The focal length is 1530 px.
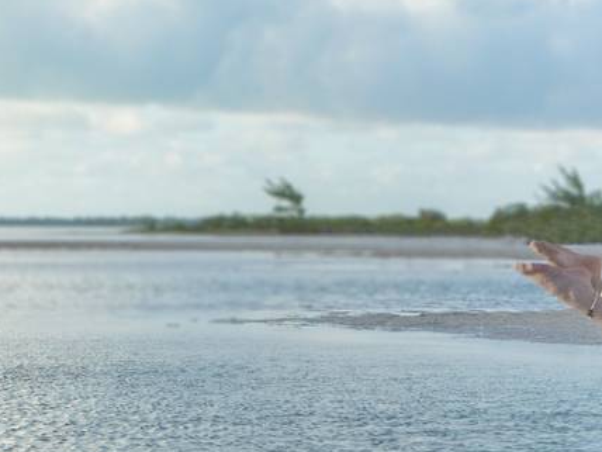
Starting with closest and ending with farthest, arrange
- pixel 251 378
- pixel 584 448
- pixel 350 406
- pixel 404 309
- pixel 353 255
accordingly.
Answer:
pixel 584 448, pixel 350 406, pixel 251 378, pixel 404 309, pixel 353 255

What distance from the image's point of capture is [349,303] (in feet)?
108

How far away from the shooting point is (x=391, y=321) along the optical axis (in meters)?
27.6

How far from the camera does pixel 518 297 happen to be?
33.6 meters

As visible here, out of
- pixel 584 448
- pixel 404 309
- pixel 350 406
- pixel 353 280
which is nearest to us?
pixel 584 448

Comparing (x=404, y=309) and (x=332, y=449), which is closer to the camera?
(x=332, y=449)

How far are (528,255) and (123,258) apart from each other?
17915mm

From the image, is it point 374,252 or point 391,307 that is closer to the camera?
point 391,307

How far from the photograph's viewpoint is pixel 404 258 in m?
63.7

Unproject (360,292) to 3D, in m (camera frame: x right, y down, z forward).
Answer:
(1.46, 1.62, 37.45)

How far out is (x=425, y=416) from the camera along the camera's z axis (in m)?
14.9

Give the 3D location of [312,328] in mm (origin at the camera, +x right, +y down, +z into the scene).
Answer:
(206, 1759, 26271)

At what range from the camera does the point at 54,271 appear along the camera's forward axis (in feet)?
180

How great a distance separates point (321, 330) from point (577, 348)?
510 centimetres

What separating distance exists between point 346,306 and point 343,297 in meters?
3.13

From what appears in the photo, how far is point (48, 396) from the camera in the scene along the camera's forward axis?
16936 mm

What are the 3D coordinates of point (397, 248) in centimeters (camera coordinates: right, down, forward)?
(485, 113, 7716)

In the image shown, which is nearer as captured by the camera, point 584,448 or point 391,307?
point 584,448

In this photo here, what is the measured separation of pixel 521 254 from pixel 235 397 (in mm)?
50545

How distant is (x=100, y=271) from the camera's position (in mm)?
53405

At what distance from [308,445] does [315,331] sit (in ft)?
41.4

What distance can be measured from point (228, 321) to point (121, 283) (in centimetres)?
1616

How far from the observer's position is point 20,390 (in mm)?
17478
